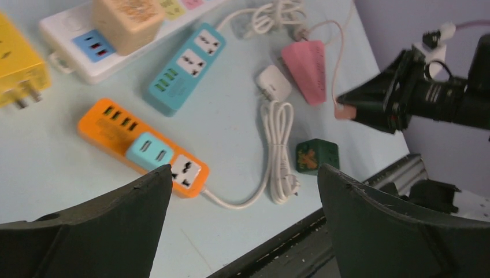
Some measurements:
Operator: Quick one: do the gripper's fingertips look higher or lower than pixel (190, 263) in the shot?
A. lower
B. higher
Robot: B
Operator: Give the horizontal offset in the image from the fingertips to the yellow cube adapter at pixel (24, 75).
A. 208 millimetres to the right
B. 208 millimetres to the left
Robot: B
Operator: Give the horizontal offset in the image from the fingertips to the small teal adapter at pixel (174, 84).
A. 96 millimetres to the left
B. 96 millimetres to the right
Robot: A
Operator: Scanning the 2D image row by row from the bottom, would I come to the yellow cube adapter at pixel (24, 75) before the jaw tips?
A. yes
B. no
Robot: B
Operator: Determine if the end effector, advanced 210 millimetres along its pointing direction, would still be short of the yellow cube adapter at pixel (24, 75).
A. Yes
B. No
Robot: B
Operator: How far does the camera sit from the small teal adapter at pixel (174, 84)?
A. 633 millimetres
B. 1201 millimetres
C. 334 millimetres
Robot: C
